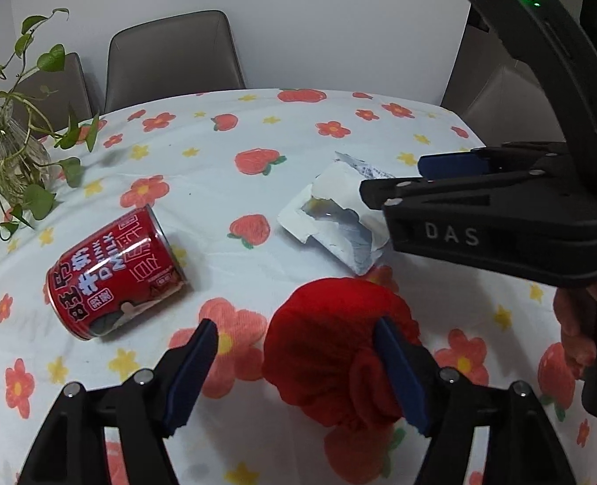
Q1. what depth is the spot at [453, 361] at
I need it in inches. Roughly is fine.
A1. 6 in

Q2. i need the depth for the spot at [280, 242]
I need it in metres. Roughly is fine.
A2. 0.21 m

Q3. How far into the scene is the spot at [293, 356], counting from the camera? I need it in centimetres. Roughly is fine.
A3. 11 cm

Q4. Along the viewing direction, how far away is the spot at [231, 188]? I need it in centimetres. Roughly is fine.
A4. 25 cm

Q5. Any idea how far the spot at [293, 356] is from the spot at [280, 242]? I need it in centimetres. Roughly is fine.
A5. 11 cm

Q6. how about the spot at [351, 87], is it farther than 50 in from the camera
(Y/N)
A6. N

